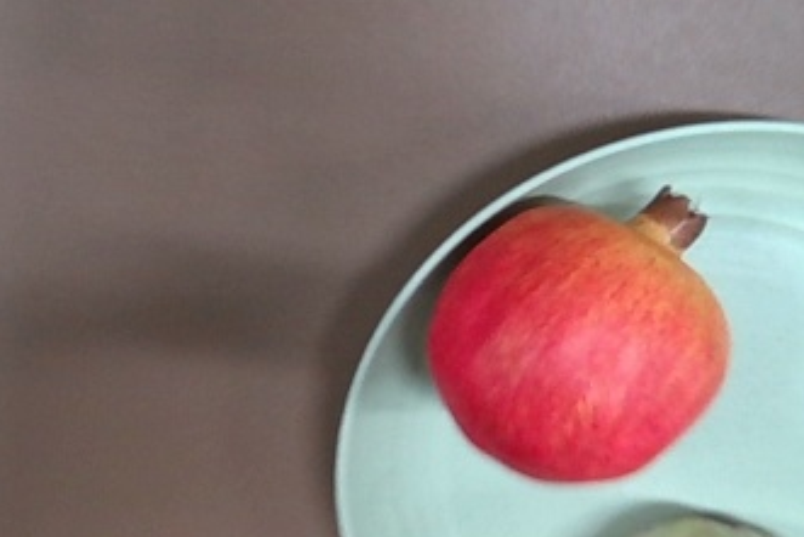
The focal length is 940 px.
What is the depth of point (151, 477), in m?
0.34
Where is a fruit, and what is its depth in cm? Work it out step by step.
Position in the image: (576, 338)
Opposite edges: (428, 358), (725, 322)
Apparent size = √((725 − 428)² + (358 − 322)²) = 299 px
Physical size ≈ 7.8 cm
Depth = focal length × physical size / apparent size = 940 × 7.8 / 299 = 24.5 cm
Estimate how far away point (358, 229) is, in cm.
30.2
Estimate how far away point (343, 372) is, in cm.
31.8
